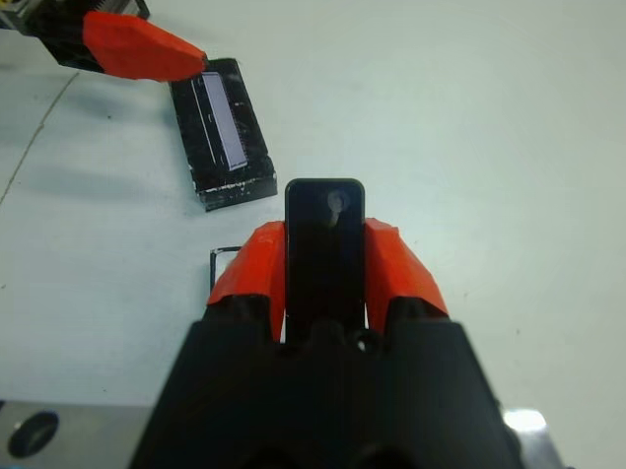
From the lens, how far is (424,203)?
0.23 m

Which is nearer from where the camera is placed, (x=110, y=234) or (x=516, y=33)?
(x=110, y=234)

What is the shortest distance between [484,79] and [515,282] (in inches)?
8.09

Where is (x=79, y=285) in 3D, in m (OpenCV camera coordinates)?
(-0.148, 0.032, 0.188)

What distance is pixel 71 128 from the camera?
0.23 meters

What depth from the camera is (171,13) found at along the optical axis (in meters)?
0.29

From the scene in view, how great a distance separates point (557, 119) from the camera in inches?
11.11

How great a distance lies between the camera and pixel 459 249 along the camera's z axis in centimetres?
22.3

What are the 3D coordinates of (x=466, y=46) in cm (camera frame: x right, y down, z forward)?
(15.9, -19.4, 30.9)

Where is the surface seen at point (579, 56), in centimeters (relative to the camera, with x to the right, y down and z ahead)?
(29.8, -20.0, 32.2)

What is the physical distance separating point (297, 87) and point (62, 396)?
0.28 metres

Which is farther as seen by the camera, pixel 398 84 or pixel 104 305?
pixel 398 84

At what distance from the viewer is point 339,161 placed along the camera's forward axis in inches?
9.57

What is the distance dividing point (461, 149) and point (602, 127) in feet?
0.54

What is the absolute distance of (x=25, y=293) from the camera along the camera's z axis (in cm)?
18.2

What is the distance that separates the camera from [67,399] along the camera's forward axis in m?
0.16

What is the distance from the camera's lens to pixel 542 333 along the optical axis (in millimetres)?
203

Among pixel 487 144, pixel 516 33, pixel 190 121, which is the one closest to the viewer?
pixel 190 121

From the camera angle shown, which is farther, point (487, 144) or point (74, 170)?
point (487, 144)

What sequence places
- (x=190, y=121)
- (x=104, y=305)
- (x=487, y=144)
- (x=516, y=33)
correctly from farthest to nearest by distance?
(x=516, y=33)
(x=487, y=144)
(x=190, y=121)
(x=104, y=305)

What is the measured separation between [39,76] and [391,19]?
0.33m

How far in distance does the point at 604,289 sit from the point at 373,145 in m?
0.22

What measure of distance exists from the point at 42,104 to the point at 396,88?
293 millimetres
